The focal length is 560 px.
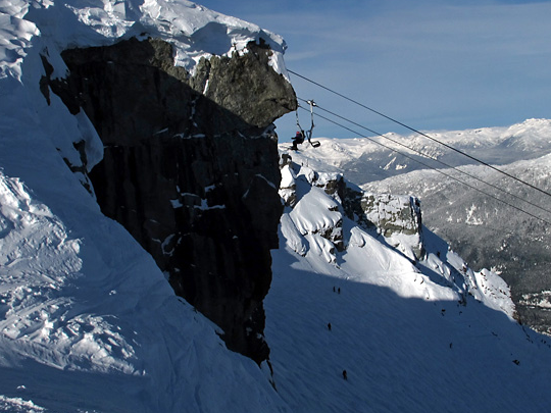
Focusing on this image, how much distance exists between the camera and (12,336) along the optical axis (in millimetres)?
7637

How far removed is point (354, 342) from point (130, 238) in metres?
22.5

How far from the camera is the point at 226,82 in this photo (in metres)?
17.4

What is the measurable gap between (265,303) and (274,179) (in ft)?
40.1

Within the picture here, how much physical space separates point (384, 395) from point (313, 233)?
70.7 feet

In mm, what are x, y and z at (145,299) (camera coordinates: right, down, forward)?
(-2436, 1743, 10628)

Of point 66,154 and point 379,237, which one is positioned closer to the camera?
point 66,154

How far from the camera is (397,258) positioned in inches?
1950

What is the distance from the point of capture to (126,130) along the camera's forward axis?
16.6 metres

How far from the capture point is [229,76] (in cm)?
1741

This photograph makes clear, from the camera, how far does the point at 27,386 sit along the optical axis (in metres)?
6.62

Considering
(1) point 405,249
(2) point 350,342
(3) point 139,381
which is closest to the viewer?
(3) point 139,381

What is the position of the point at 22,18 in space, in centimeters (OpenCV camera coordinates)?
(-570, -424, 1299)

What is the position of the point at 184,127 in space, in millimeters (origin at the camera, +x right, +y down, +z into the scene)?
(-2751, -2370, 17172)

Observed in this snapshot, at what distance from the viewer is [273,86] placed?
17810 mm

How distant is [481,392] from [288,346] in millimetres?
15081

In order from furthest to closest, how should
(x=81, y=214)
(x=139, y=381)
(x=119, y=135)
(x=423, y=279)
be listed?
(x=423, y=279) → (x=119, y=135) → (x=81, y=214) → (x=139, y=381)

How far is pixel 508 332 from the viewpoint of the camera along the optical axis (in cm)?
5071

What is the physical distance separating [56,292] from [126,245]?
2.69 metres

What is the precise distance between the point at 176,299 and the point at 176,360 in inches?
72.5

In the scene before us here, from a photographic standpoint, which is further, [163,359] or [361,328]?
[361,328]

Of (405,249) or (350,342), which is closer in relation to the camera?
(350,342)

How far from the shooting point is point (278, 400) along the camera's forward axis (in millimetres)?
14272
